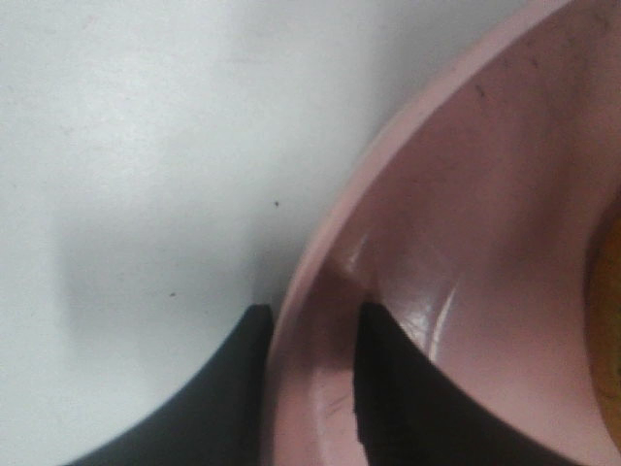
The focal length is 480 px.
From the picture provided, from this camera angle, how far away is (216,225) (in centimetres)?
11.4

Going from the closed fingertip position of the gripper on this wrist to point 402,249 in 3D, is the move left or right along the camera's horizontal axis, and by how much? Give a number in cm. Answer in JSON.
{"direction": "right", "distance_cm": 2.1}

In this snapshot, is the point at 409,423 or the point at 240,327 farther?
the point at 240,327

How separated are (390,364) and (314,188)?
43 mm

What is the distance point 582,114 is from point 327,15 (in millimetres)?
59

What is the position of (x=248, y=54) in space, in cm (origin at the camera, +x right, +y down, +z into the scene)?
(-1.3, -3.4, 10.3)

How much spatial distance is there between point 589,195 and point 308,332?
0.073 metres

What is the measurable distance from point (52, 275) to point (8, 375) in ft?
0.102

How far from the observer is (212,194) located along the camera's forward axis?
0.365 ft

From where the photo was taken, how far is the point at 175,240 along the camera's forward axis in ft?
0.375

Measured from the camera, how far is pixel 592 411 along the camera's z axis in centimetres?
13.0

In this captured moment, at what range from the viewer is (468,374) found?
0.412 ft

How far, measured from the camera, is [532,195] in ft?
0.367

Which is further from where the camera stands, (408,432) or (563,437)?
(563,437)

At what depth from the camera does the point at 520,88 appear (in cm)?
10.2

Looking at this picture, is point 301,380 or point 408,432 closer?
point 408,432

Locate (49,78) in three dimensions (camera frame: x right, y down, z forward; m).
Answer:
(-0.054, -0.028, 0.102)

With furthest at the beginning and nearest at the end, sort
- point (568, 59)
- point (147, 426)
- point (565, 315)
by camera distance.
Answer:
point (565, 315) → point (568, 59) → point (147, 426)

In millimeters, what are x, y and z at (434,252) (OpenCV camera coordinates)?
(29, 9, 114)

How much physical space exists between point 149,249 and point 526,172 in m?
0.088

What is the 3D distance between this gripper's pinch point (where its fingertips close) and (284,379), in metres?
0.011

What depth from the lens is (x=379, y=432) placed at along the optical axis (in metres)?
0.092

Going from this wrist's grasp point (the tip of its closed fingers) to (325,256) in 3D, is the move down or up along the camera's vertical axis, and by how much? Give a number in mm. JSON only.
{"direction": "up", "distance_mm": 21}

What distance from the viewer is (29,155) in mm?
106

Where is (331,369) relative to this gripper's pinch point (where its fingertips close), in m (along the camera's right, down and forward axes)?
(0.005, 0.008, 0.001)

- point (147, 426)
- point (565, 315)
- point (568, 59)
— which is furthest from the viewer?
point (565, 315)

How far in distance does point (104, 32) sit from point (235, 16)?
0.088 ft
